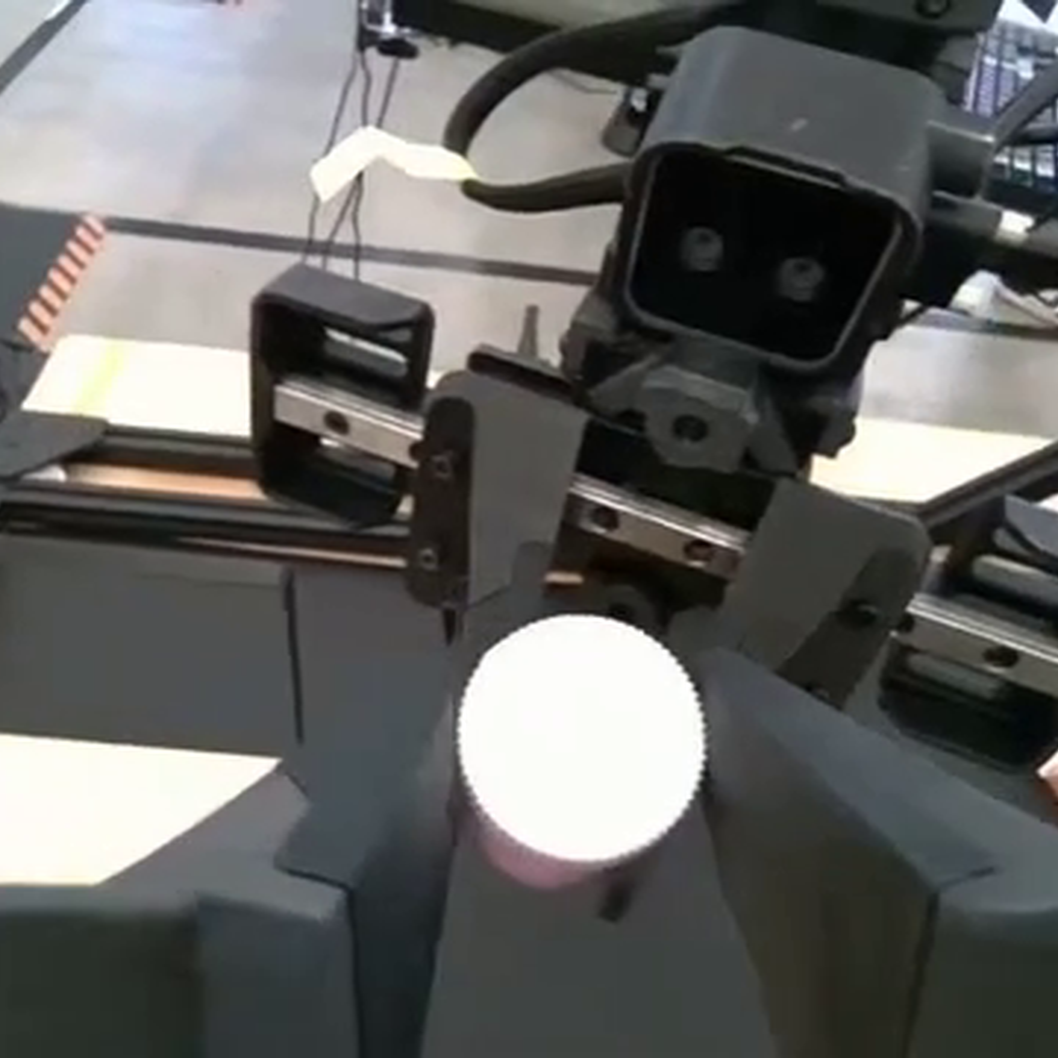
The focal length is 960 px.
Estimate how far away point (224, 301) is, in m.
2.130
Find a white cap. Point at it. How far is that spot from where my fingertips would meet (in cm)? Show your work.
Where the fingertips would meet: at (571, 705), depth ≈ 11.0 cm
White cap: at (583, 718), depth ≈ 9.7 cm
Ahead = object depth - fingertip depth = 9.7 - 11.0 = -1.3 cm
Right of the fingertips ≈ 0.0 cm
Down from the fingertips ≈ -0.1 cm
Distance = √(ahead² + right² + down²) = √((-1.3)² + 0.0² + (-0.1)²) = 1.3 cm
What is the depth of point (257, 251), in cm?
228.5
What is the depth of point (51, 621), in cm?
51.0
